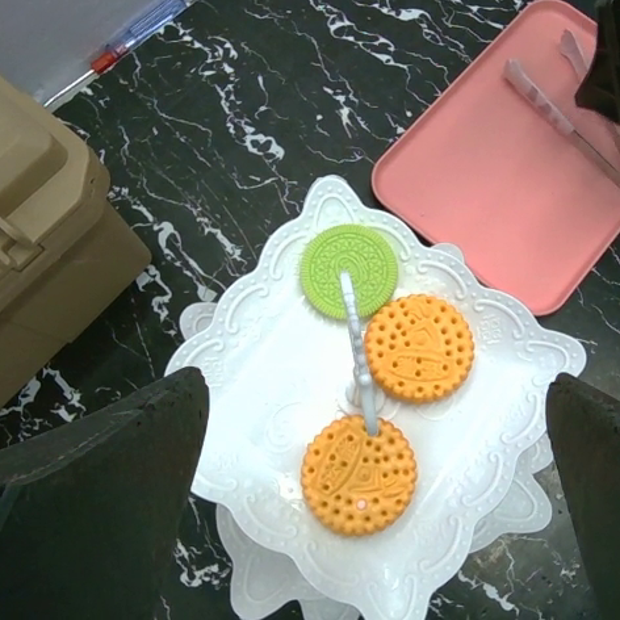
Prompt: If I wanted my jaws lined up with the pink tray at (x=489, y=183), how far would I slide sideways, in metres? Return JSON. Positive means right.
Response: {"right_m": 0.105}

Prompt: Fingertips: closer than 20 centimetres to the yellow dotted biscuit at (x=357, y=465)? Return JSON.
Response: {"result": true}

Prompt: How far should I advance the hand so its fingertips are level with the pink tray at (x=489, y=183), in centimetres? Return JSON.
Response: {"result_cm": 36.8}

